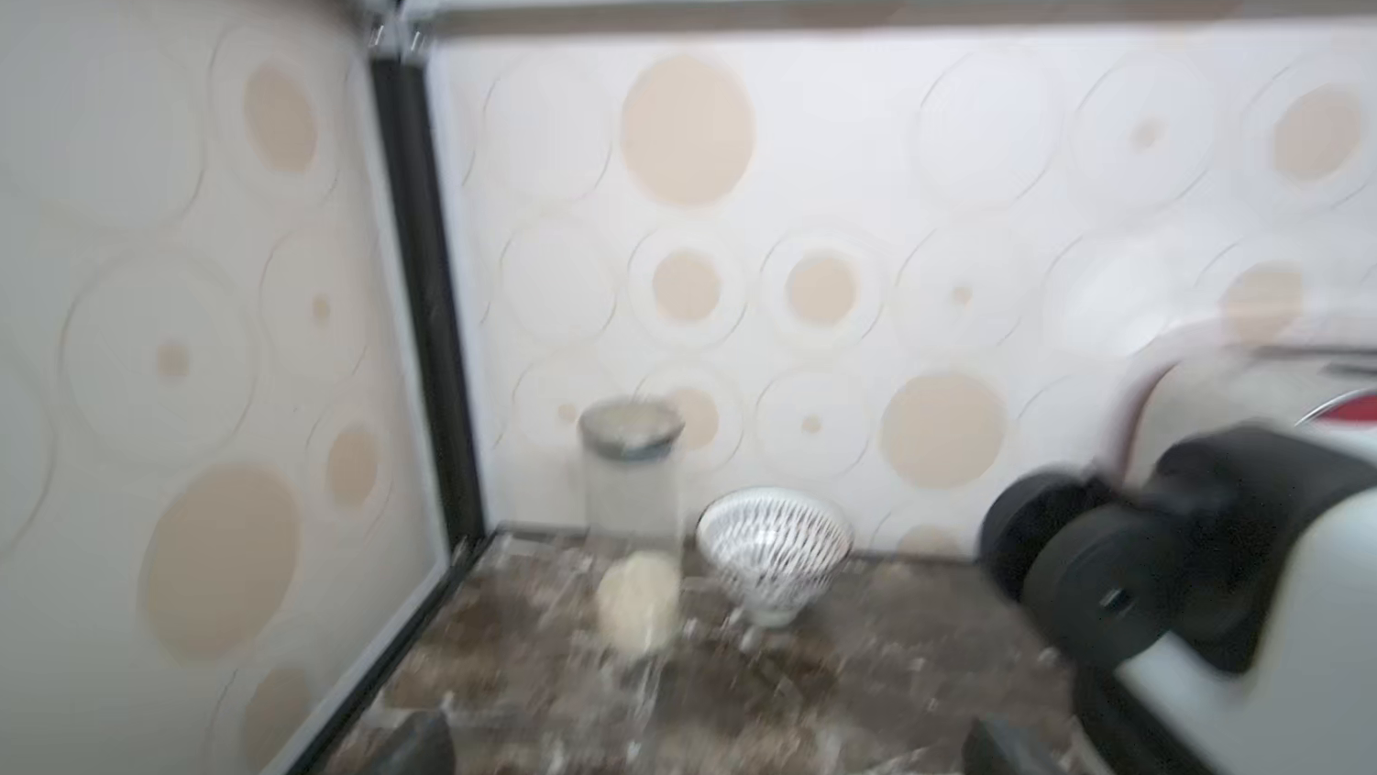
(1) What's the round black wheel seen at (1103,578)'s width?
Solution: about 5.4 centimetres
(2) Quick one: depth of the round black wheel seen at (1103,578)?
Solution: about 21.0 centimetres
